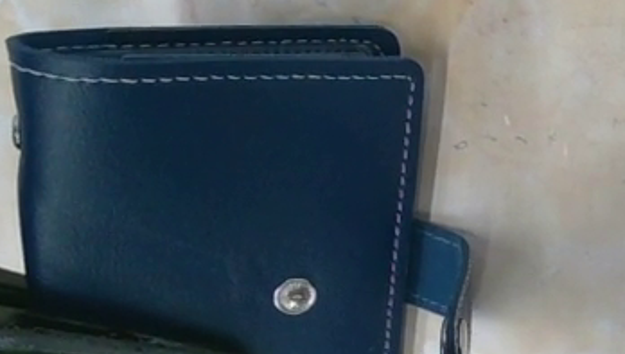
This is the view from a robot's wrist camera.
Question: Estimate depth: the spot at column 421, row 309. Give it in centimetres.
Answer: 18.3 cm.

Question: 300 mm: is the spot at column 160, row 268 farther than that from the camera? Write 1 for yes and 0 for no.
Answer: 0

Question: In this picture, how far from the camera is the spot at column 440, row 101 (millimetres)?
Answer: 170 mm.

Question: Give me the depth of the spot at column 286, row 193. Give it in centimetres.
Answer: 15.9 cm.

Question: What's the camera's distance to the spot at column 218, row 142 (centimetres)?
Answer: 15.2 cm.

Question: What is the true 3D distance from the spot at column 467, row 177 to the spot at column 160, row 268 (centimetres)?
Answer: 6.6 cm.

